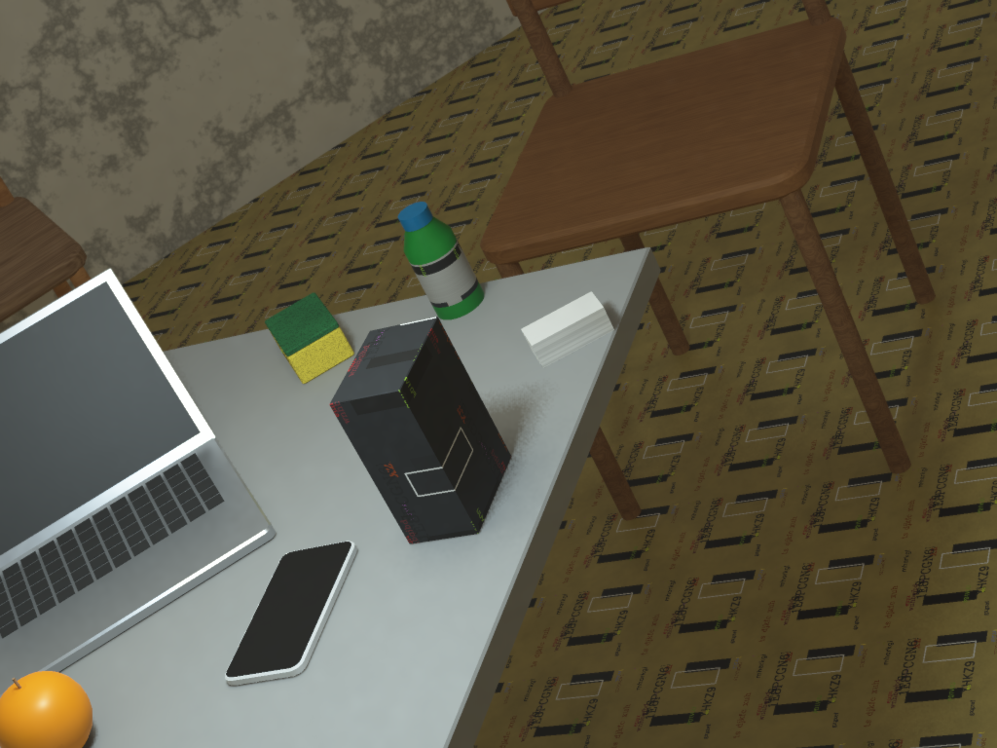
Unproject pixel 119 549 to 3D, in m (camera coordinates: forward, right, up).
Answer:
(1.781, -0.338, -0.156)

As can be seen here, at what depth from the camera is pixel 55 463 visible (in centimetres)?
186.8

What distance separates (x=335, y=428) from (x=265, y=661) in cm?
32.5

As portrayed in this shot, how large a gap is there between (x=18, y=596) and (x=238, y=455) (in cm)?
23.5

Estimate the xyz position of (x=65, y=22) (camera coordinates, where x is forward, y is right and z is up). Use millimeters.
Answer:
(3950, -854, 693)

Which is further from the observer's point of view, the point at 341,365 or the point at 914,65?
the point at 914,65

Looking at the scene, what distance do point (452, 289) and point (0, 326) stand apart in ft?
7.854

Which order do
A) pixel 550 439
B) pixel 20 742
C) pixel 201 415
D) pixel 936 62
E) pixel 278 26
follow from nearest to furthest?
pixel 20 742, pixel 550 439, pixel 201 415, pixel 936 62, pixel 278 26

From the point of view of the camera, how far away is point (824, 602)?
2419 millimetres

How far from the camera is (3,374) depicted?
1.877 m

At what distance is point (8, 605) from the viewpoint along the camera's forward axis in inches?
70.24

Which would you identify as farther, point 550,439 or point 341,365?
point 341,365

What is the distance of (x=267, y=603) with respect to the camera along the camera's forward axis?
1.617m

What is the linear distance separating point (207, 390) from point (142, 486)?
168 mm

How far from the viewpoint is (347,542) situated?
1641mm

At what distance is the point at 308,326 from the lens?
75.68 inches

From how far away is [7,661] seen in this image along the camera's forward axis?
170.7 cm
